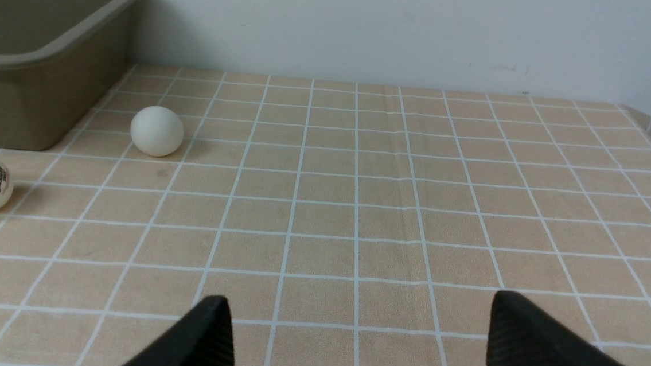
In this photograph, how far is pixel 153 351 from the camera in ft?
0.295

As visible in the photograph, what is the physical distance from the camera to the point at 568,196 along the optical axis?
422 mm

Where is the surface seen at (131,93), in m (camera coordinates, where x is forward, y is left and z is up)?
(0.522, 0.190, 0.088)

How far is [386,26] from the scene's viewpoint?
21.42 inches

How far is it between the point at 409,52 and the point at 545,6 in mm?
141

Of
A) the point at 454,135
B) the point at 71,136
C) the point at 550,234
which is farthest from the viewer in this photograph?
the point at 454,135

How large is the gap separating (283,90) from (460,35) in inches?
7.61

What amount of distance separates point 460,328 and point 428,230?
0.088 meters

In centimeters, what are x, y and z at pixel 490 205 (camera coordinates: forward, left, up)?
(40.5, -13.0, -1.8)

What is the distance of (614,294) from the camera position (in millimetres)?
335

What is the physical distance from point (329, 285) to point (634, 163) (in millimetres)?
325

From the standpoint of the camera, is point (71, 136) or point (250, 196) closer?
point (250, 196)

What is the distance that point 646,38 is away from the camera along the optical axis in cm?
53.1

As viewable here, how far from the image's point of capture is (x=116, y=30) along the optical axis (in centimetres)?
49.3

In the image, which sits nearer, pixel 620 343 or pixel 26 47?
pixel 620 343

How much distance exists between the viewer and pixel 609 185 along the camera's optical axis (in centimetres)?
44.0

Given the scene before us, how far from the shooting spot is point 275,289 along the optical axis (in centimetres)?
32.3

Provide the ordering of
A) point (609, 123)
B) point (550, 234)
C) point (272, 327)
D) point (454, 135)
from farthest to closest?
point (609, 123), point (454, 135), point (550, 234), point (272, 327)

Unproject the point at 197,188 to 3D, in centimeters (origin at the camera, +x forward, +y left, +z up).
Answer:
(40.3, 9.8, -0.4)

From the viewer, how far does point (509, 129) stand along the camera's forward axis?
51.1 centimetres

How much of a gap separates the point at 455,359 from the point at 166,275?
0.181 m

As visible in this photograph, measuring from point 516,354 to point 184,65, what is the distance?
54.7cm

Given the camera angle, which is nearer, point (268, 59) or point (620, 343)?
point (620, 343)
